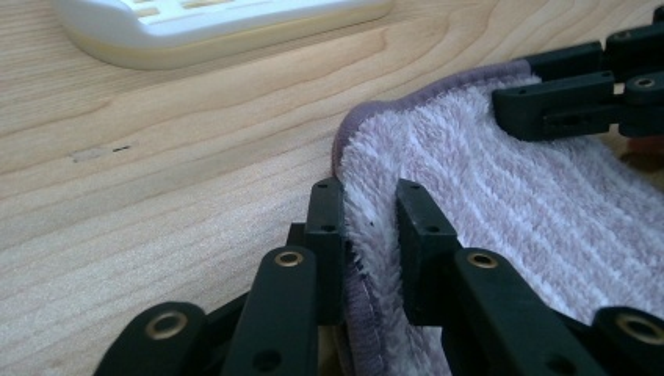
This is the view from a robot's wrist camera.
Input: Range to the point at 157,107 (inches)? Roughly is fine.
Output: ~5 inches
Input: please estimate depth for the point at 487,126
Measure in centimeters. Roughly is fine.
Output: ~14 centimeters
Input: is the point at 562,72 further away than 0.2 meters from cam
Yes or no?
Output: no
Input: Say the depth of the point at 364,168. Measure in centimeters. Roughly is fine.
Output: ~9 centimeters
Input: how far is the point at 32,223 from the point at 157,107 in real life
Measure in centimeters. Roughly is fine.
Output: ~5 centimeters
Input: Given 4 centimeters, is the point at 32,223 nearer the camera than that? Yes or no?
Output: no
